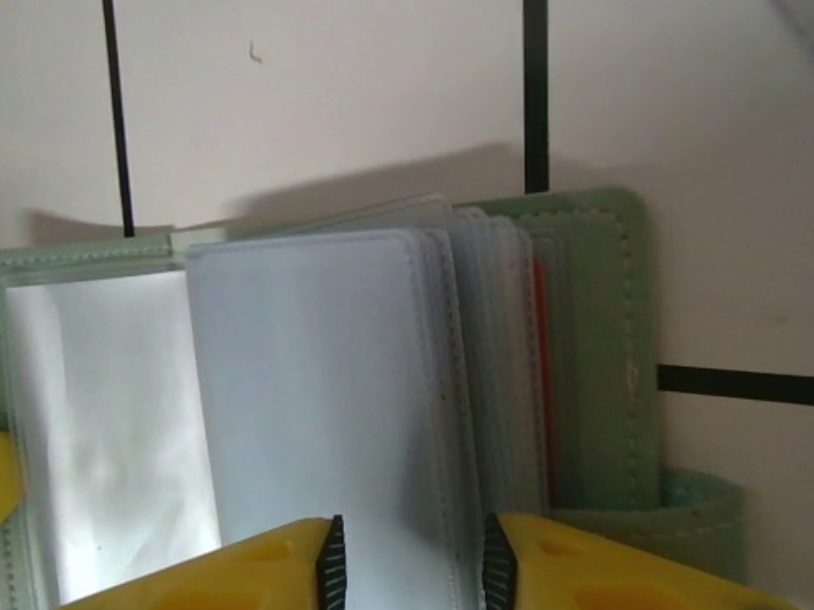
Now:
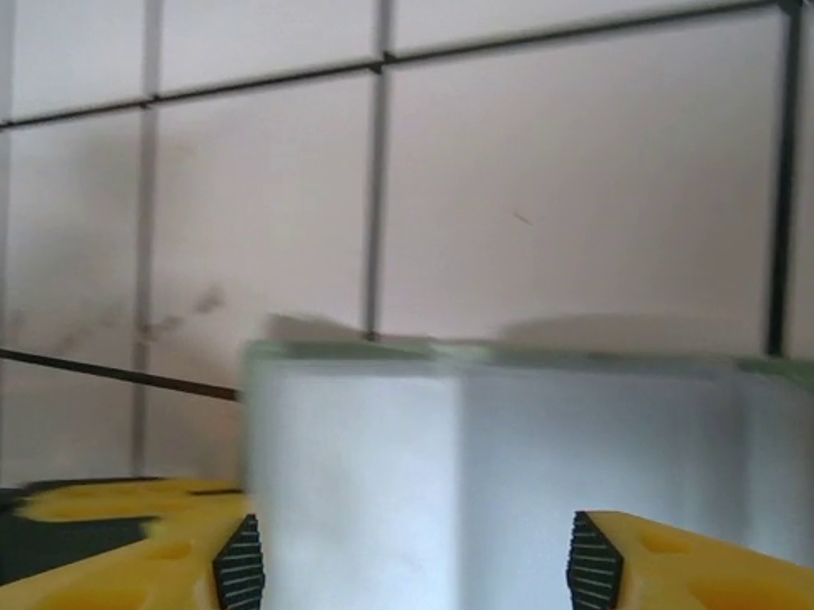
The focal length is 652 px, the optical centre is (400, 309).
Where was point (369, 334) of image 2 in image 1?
[128, 230]
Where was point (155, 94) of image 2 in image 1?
out of view
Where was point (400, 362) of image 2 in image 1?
[153, 255]
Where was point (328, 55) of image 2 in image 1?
out of view
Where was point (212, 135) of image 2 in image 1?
out of view
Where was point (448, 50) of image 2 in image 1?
out of view
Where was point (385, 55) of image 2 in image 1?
out of view
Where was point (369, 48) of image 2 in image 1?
out of view
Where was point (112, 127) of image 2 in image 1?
out of view
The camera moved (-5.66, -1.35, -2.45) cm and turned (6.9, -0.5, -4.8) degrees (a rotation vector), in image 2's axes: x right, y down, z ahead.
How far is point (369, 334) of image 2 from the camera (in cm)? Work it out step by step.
Match in image 1: (128, 230)
Lens distortion: small
With the camera's turn undone = (128, 230) rotated by (-6.9, 0.5, 4.8) degrees = (141, 287)
Parallax in x = 141 - 369 = -228 px
Pixels from centre = 141 - 400 = -259 px
Depth = (focal length * move right - pixels from centre * move ahead) / parallax = (652 * (-5.66) - (-259) * (-2.45)) / (-228) = (-3690.32 - 634.55) / (-228) = -4324.87 / (-228) = 19.0 cm
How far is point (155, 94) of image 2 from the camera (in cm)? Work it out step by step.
Match in image 1: out of view, so can't triangulate
Depth: about 23.2 cm
